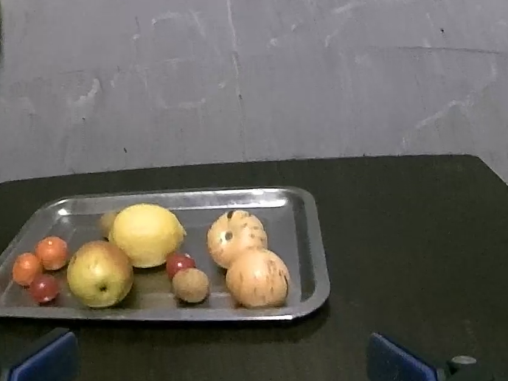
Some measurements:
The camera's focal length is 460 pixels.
(1) If the arms must not cross, with one working from the image's left and the other from its right, which object goes to the left arm, the pale round fruit located at <256, 280> or the red cherry tomato located at <179, 262>?
Solution: The red cherry tomato
(2) If we keep only the pixel columns to the right of the lemon located at <148, 231>'s center, is the pale round fruit located at <256, 280>'s center kept?
Solution: Yes
(3) For a grab at the centre of this view, which way would the grab be too far relative to the lemon located at <148, 231>, right or left?
Solution: Right
